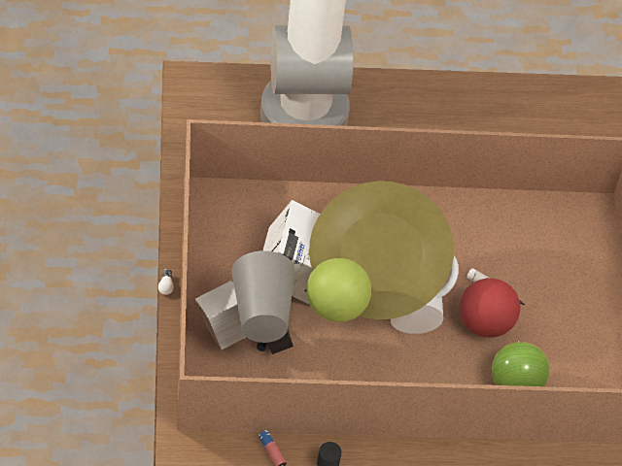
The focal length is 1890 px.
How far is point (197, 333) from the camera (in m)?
2.43
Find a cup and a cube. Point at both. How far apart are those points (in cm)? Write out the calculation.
Cup: at (263, 294), depth ≈ 230.1 cm
Cube: at (222, 315), depth ≈ 236.9 cm
Offset in the image plane ≈ 6.1 cm
Depth offset = 236.9 - 230.1 = 6.8 cm
Total distance = sqrt(offset in the image plane^2 + depth offset^2) = sqrt(6.1^2 + 6.8^2) = 9.1 cm
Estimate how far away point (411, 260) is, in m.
2.42
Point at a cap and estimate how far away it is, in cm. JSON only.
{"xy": [328, 454], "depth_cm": 231.2}
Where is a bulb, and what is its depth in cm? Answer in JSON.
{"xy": [166, 282], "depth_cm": 245.2}
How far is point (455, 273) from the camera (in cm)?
241.6
